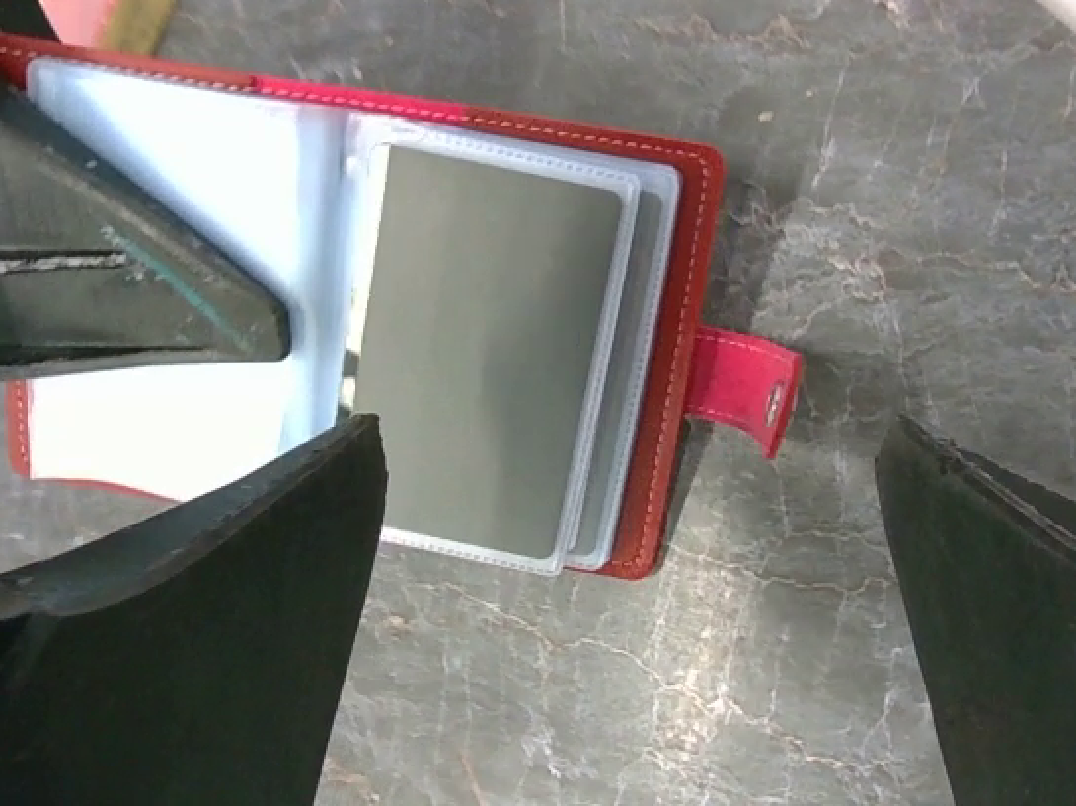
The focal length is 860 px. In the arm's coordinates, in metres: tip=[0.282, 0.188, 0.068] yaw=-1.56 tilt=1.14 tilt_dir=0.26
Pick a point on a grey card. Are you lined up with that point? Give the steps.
Grey card: pixel (494, 234)
Spot straight below the gripper: (751, 446)
Offset right in the image ≈ -0.035 m
Offset up in the image ≈ 0.042 m
Image right, in the arm's axes = (cos(yaw), sin(yaw)) = (cos(-1.56), sin(-1.56)) = (0.011, -1.000)
Image up, in the arm's axes = (-sin(yaw), cos(yaw)) = (1.000, 0.011)
Move = offset right × image right + offset up × image up = -0.035 × (0.011, -1.000) + 0.042 × (1.000, 0.011) = (0.042, 0.035) m
Target = tip + move = (0.282, 0.188) + (0.042, 0.035) = (0.324, 0.223) m
Distance to move = √(0.042² + 0.035²) = 0.055 m
Lined up (within 0.02 m)? 0.055 ≥ 0.02, so no
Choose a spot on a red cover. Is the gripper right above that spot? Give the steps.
Red cover: pixel (733, 390)
Spot straight below the gripper: (751, 446)
Offset right in the image ≈ 0.002 m
Offset up in the image ≈ 0.012 m
Image right, in the arm's axes = (cos(yaw), sin(yaw)) = (cos(-1.56), sin(-1.56)) = (0.011, -1.000)
Image up, in the arm's axes = (-sin(yaw), cos(yaw)) = (1.000, 0.011)
Move = offset right × image right + offset up × image up = 0.002 × (0.011, -1.000) + 0.012 × (1.000, 0.011) = (0.012, -0.002) m
Target = tip + move = (0.282, 0.188) + (0.012, -0.002) = (0.294, 0.186) m
Distance to move = √(0.012² + (-0.002)²) = 0.012 m
Lined up (within 0.02 m)? 0.012 < 0.02, so yes
